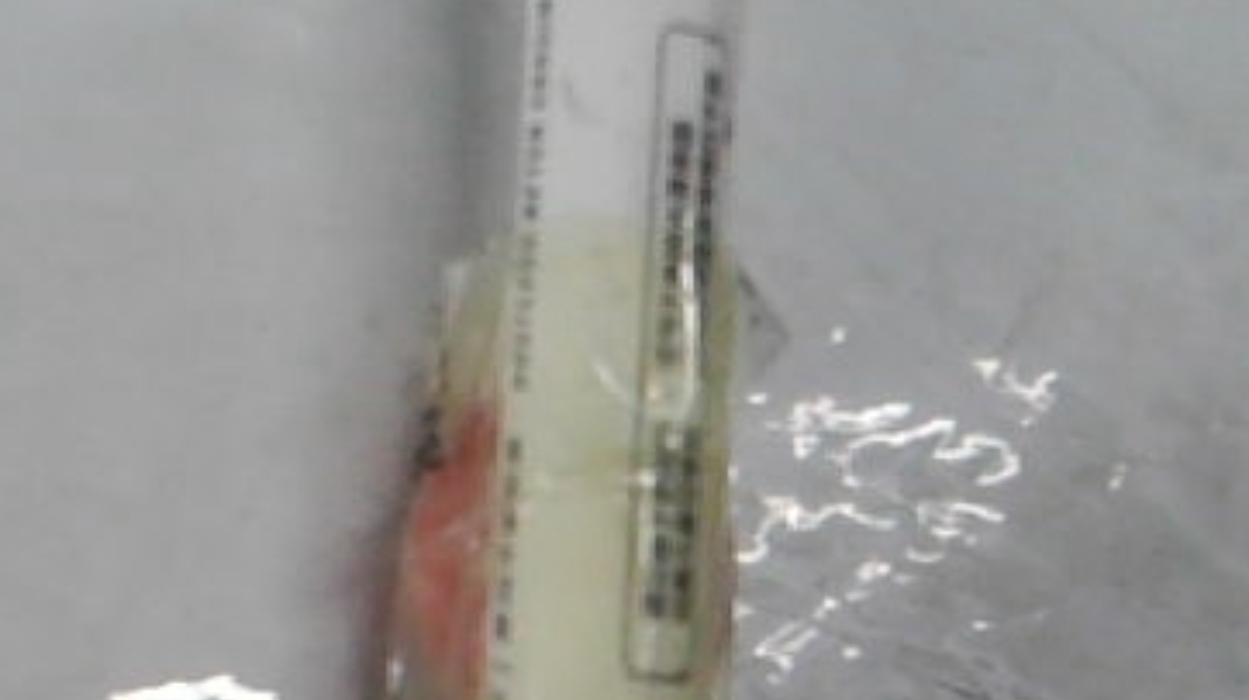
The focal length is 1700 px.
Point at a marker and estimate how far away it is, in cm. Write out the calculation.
Pixel: (615, 356)
Opposite edges: (489, 631), (723, 645)
Size in pixels = √((723 - 489)² + (645 - 631)²) = 234 px
Physical size ≈ 1.5 cm
Distance = focal length × physical size / size in pixels = 1700 × 1.5 / 234 = 10.9 cm
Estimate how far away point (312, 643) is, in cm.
13.2
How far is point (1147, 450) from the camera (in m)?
0.18
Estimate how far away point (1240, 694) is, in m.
0.19
